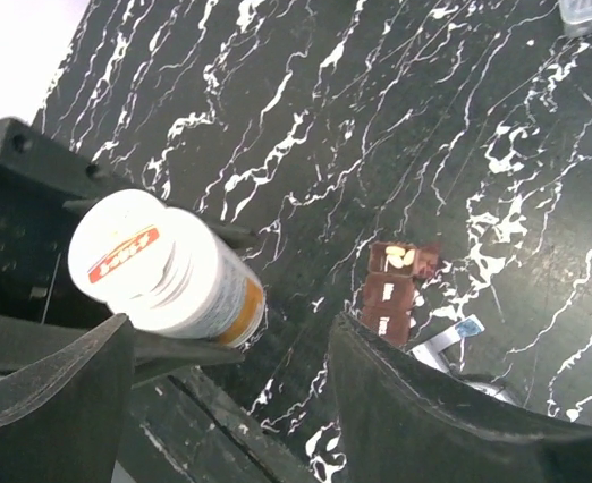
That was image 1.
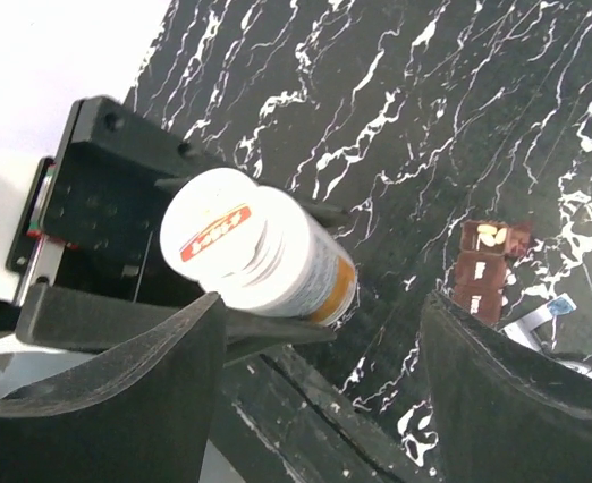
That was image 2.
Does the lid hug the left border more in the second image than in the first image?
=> No
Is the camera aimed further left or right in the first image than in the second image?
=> Right
